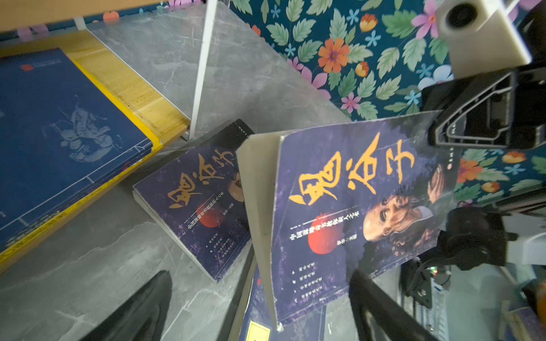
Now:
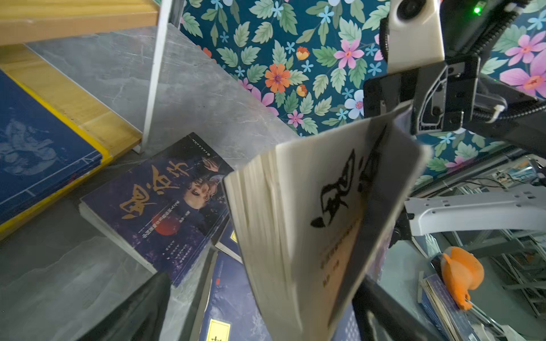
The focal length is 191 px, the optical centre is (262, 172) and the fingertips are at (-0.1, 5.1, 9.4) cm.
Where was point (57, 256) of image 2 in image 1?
[115, 237]
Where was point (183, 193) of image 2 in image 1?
[228, 184]
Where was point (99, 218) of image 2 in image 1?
[149, 206]
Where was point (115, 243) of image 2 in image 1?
[164, 231]
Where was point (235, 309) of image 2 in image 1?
[275, 313]
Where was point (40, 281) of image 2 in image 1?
[101, 259]
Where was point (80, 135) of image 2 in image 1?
[134, 122]
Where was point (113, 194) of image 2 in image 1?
[162, 182]
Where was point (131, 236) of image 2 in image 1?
[177, 226]
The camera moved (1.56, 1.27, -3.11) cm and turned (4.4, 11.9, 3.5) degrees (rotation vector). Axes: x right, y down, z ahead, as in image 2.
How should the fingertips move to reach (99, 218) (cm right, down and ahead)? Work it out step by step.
In image 1: (149, 206)
Lens distortion: small
Corrected for the turn = (149, 206) rotated by (-4.4, -11.9, -3.5) degrees = (87, 238)
Parallax in y = 238 - 218 = 20 px
Pixels from centre = 238 - 172 = 66 px
Depth = (focal length * move down - pixels from centre * move ahead) / parallax = (191 * 1.27 - 66 * (-3.11)) / 20 = (242.57 - (-205.26)) / 20 = 447.83 / 20 = 22.4 cm
Right of the camera ≈ -19.1 cm
Down from the camera ≈ 5.0 cm
Offset = (right, down, depth) - fingertips = (-19.1, 5.0, 22.4) - (-0.1, 5.1, 9.4) = (-19.0, -0.1, 13.0) cm
Between the fingers? no
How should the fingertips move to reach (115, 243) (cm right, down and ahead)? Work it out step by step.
In image 1: (164, 231)
Lens distortion: small
Corrected for the turn = (164, 231) rotated by (-4.4, -11.9, -3.5) degrees = (108, 266)
Parallax in y = 266 - 243 = 23 px
Pixels from centre = 266 - 172 = 94 px
Depth = (focal length * move down - pixels from centre * move ahead) / parallax = (191 * 1.27 - 94 * (-3.11)) / 23 = (242.57 - (-292.34)) / 23 = 534.91 / 23 = 23.3 cm
Right of the camera ≈ -17.9 cm
Down from the camera ≈ 8.2 cm
Offset = (right, down, depth) - fingertips = (-17.9, 8.2, 23.3) - (-0.1, 5.1, 9.4) = (-17.8, 3.1, 13.9) cm
Between the fingers? no
